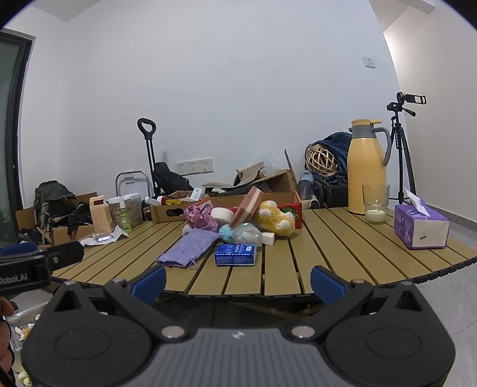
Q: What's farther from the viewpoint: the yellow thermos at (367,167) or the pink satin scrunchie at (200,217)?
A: I think the yellow thermos.
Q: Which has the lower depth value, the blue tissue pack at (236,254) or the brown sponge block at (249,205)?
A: I'd say the blue tissue pack.
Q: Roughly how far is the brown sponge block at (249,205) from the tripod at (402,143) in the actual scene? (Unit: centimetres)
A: 102.2 cm
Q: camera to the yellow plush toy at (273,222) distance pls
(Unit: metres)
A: I'd estimate 0.499 m.
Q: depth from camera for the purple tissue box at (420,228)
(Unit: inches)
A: Looks like 12.8 in.
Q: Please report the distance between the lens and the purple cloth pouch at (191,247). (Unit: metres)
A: The depth is 0.453 m.
